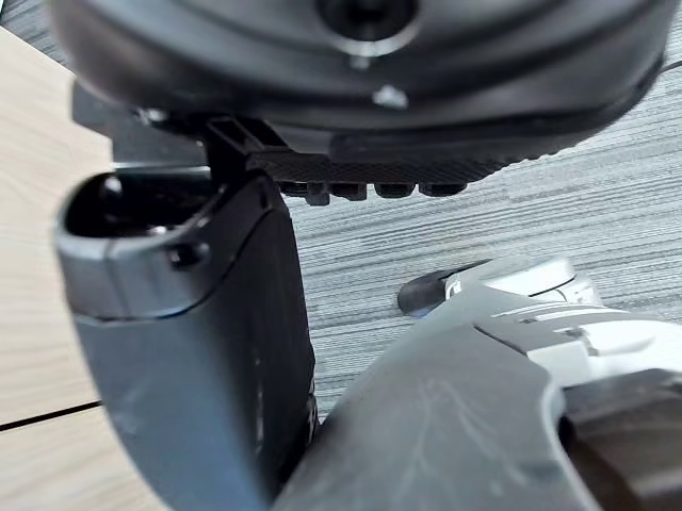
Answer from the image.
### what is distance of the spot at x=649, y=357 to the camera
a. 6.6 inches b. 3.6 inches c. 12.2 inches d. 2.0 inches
b

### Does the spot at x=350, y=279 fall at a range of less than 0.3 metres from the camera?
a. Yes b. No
b

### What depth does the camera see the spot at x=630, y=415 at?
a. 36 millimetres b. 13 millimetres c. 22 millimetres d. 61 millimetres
d

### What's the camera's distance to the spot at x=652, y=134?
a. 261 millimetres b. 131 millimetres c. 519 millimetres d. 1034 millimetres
c

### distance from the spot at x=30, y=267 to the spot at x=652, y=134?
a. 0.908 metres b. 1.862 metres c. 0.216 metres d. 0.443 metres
a

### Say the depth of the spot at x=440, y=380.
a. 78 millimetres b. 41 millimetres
a

